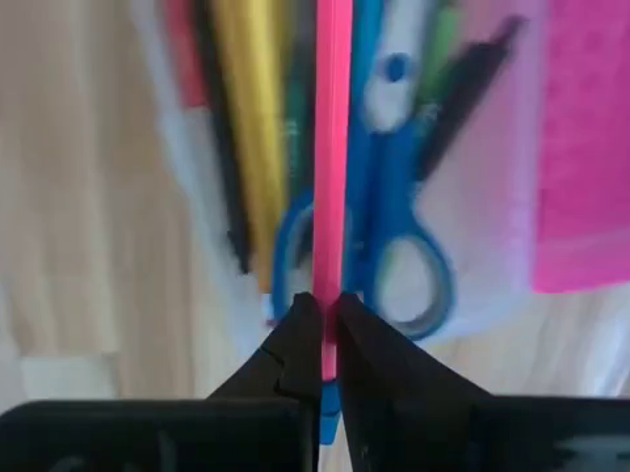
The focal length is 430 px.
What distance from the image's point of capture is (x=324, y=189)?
0.100m

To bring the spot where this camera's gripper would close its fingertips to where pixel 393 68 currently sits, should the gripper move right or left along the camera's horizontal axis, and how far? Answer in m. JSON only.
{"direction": "right", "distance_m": 0.027}

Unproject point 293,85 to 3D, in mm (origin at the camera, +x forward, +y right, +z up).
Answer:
(159, -8, 56)

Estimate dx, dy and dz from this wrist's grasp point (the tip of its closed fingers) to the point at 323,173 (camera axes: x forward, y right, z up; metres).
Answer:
(-0.010, 0.000, 0.034)

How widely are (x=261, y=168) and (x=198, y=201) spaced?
0.035 m

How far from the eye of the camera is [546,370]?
11.27 inches

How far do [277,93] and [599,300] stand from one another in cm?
23.8

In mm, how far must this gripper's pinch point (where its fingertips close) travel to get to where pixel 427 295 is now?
94

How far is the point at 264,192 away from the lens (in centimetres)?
16.6

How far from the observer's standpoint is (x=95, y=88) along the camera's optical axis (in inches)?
6.00

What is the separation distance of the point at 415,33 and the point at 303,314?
130 mm

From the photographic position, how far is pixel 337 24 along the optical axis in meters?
0.089

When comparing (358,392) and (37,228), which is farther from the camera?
(37,228)

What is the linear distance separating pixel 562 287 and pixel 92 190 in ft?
0.720

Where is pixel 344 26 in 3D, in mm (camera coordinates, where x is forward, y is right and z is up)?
(90, 6, 44)

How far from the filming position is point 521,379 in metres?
0.283

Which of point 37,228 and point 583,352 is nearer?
point 37,228

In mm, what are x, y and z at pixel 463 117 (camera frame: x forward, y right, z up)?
(167, 56, 45)

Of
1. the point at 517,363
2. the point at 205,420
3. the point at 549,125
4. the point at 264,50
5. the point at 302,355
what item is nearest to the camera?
the point at 205,420

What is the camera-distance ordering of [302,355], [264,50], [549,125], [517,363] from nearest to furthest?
[302,355] < [264,50] < [549,125] < [517,363]

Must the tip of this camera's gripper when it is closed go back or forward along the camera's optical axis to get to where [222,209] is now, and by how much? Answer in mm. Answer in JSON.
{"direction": "forward", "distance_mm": 74}

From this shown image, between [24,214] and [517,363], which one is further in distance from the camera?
[517,363]

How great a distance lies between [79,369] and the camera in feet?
0.634

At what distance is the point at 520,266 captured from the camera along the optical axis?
0.213 meters

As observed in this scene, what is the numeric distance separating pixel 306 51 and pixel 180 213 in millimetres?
82

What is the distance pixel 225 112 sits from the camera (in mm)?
160

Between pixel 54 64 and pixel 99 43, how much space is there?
0.018 metres
